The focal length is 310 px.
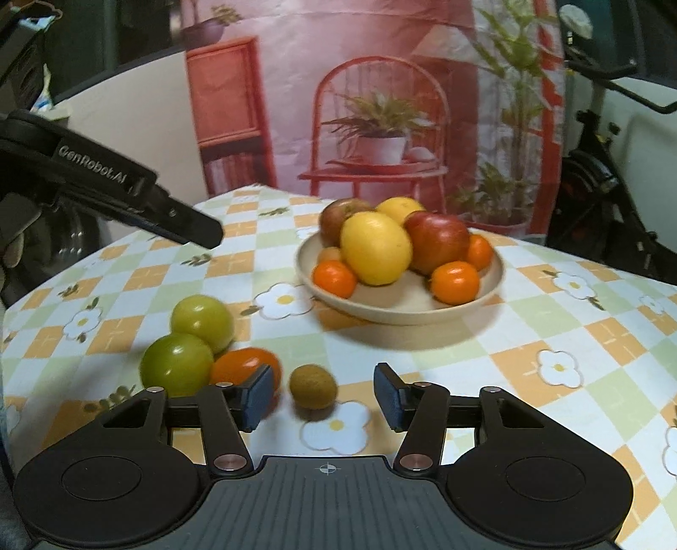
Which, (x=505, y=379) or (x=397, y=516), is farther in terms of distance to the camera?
(x=505, y=379)

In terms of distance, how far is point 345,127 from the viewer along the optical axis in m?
0.798

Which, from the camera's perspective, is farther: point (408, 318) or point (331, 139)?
point (331, 139)

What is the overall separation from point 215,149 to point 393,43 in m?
0.595

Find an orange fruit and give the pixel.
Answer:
(246, 365)

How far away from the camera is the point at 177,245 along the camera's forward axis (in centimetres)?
41.1

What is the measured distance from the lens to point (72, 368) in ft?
0.692

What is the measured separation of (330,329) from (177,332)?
0.374 feet

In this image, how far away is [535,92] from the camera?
72.2 cm

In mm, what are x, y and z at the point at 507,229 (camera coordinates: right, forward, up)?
(678, 1009, 246)

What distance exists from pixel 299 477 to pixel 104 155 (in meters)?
0.132

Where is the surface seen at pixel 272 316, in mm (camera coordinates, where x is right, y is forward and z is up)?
(-44, 261, -18)

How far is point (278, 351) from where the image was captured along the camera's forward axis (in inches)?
8.86

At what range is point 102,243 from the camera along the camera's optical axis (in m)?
1.146

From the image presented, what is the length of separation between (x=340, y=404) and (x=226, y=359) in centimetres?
7.2

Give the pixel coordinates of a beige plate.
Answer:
(406,309)

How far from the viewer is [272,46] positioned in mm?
643

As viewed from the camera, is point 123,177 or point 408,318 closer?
point 123,177

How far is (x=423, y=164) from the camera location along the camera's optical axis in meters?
0.873

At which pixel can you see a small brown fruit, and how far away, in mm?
(313, 387), 155 mm
